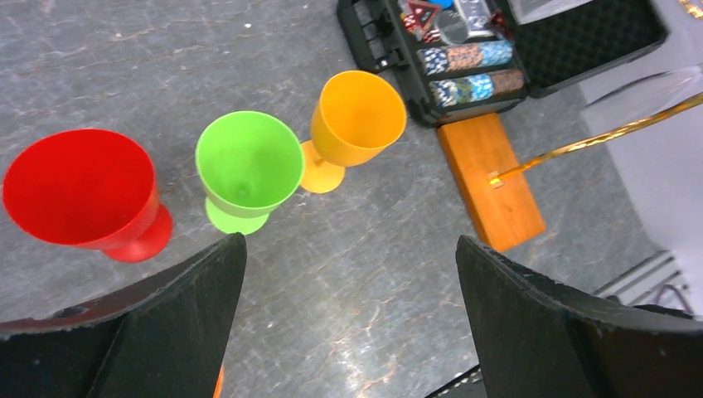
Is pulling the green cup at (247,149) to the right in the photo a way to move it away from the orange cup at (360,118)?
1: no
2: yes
1: no
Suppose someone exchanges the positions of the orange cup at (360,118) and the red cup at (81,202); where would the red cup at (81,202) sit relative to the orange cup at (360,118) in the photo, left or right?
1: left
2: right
2: right
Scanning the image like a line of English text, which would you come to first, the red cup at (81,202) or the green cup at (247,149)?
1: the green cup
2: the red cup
2: the red cup
